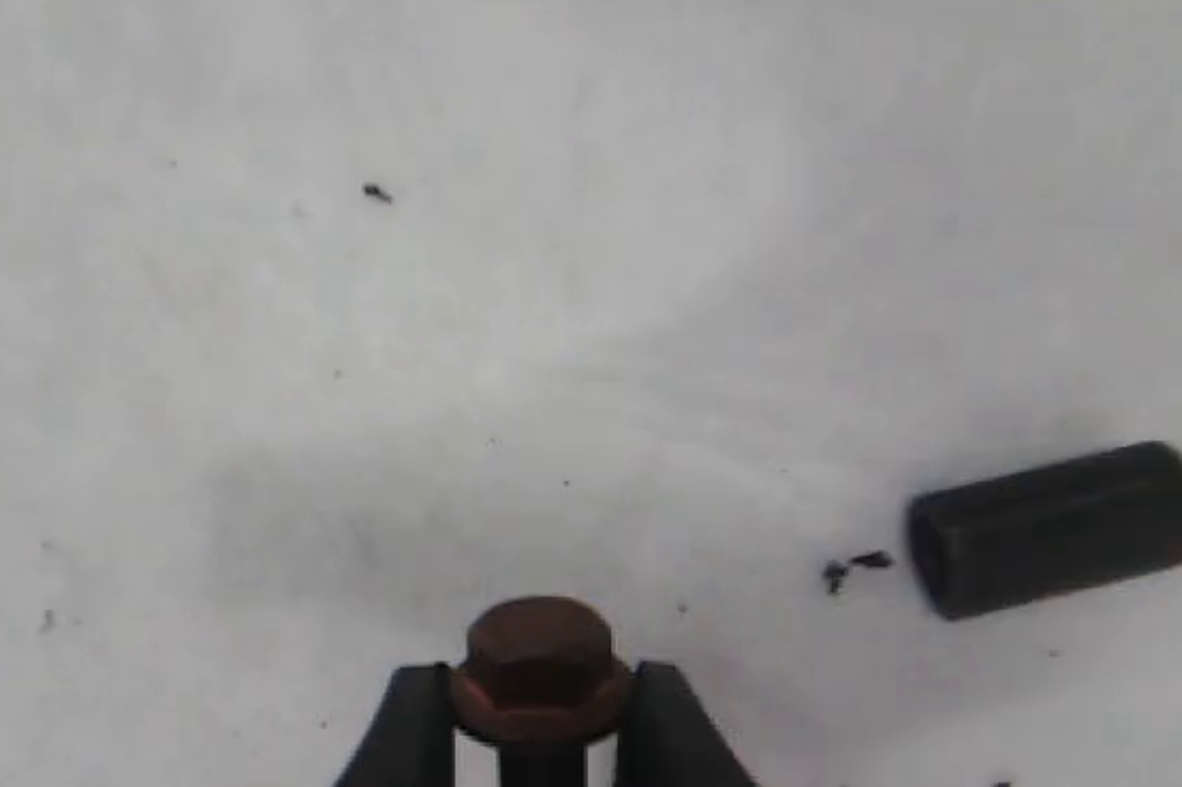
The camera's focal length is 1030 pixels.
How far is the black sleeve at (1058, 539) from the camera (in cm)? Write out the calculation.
True size ≈ 1.8 cm
Edge pixels: (1041, 467), (1071, 590)
Apparent size = sqrt((1071 - 1041)^2 + (590 - 467)^2) = 127 px
Depth = focal length * true size / apparent size = 1030 * 1.8 / 127 = 14.6 cm
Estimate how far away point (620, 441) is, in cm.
16.0
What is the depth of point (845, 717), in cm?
16.9
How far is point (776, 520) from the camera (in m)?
0.163
